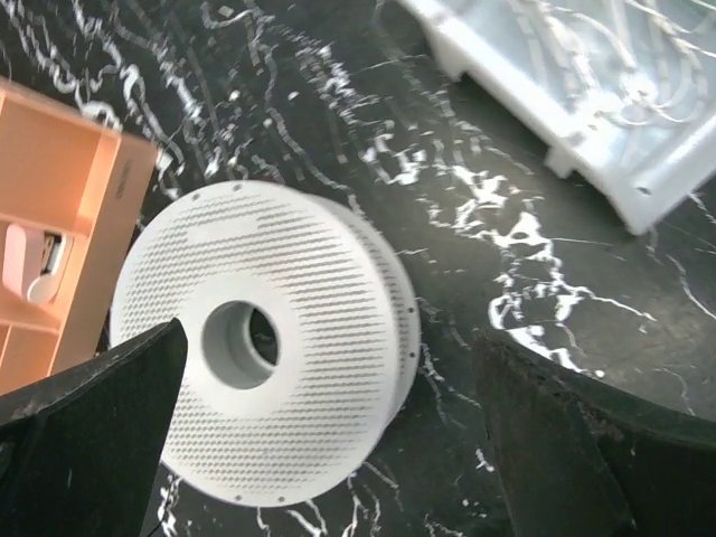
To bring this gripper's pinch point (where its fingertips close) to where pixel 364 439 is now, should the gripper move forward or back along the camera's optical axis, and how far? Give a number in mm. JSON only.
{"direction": "forward", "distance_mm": 119}

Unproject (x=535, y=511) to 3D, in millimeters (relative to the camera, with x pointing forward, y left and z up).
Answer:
(103, -37, -52)

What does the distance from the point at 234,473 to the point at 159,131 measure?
266mm

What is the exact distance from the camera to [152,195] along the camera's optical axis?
15.14 inches

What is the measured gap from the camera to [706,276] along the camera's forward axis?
0.28m

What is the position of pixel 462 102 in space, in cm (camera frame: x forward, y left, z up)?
(31.2, -6.6, 10.6)

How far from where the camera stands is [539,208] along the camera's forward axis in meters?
0.30

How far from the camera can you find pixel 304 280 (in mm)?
276

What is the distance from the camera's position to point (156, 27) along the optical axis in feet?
1.24

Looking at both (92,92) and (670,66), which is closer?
(670,66)

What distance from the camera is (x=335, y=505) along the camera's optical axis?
347 mm

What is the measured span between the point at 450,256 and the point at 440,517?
0.575 ft

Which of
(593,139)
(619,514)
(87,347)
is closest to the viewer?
(619,514)

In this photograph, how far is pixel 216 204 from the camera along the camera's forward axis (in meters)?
0.29

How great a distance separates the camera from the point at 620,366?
0.957 feet

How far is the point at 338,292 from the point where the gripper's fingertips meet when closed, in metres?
0.12

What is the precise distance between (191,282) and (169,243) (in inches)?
1.17

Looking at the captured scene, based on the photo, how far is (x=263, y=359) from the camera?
35.8cm

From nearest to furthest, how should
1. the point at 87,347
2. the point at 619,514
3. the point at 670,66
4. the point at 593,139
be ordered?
the point at 619,514 → the point at 593,139 → the point at 670,66 → the point at 87,347

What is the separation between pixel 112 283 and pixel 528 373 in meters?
0.38

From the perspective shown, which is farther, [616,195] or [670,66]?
[670,66]

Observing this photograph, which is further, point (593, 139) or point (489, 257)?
point (489, 257)

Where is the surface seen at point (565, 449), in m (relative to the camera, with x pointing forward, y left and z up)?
(0.090, -0.038, -0.033)

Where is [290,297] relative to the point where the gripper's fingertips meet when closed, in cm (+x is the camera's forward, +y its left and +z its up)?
(13.0, 2.9, 0.3)

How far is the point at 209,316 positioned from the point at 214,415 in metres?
0.06

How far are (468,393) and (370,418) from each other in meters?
0.08

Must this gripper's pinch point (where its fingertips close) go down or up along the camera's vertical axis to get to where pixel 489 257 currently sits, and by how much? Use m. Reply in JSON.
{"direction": "up", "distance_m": 0.026}
